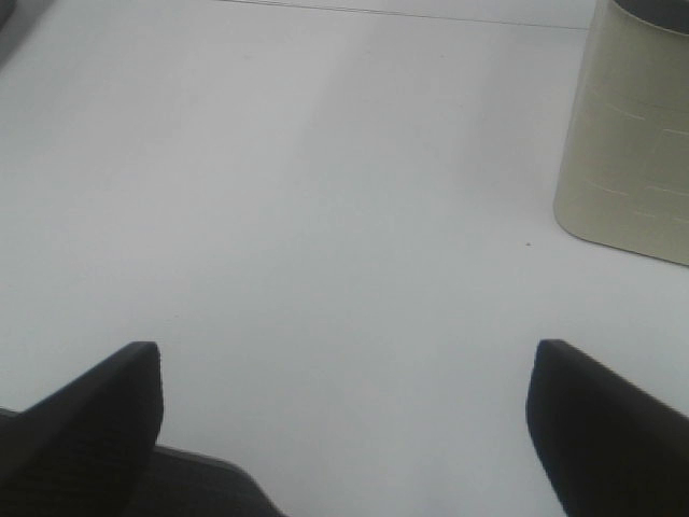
| pre-approach end effector alignment for the beige bin @ 630,140 | Right: 19.5 cm, then up: 0.5 cm. |
| the beige bin @ 630,140 along-axis offset from fingertips | 25.6 cm. |
